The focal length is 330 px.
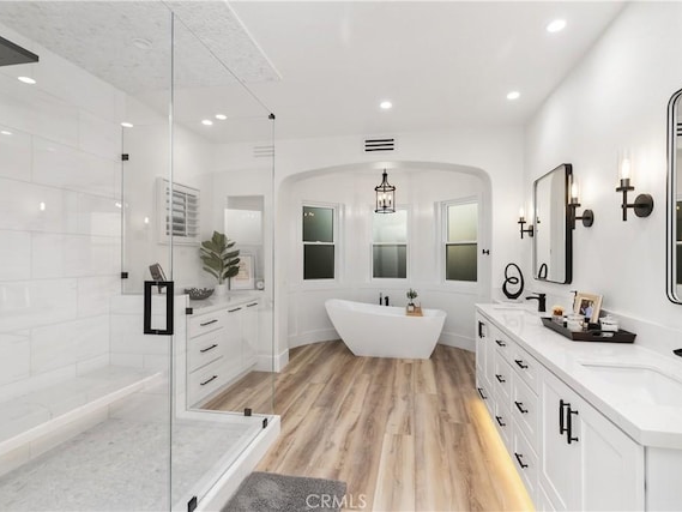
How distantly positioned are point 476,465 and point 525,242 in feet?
7.65

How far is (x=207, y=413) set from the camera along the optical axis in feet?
8.10

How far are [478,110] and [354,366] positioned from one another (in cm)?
322

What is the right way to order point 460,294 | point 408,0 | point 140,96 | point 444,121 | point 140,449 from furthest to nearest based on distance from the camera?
point 460,294 > point 444,121 > point 140,96 > point 140,449 > point 408,0

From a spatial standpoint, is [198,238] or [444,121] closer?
[198,238]

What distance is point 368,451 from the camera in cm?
229

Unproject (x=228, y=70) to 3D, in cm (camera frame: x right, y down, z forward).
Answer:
(-85, -141, 250)

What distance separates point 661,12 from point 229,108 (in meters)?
2.92

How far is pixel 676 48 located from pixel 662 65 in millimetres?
95

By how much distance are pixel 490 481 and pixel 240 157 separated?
288 cm

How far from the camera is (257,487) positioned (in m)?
1.96

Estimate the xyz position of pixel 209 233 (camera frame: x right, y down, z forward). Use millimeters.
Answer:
(-1032, -179, 2605)

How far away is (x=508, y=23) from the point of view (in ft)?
6.50

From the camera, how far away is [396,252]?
5.55 meters

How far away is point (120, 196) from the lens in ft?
9.19

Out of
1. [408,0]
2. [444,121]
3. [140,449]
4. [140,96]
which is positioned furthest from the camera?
[444,121]

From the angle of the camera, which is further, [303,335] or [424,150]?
[303,335]

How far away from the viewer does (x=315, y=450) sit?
233cm

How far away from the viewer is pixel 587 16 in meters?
1.91

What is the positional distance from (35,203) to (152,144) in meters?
0.91

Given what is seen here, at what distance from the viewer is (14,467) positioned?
2.03 meters

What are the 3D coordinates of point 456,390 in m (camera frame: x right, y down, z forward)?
(1.19, 1.38, 3.29)
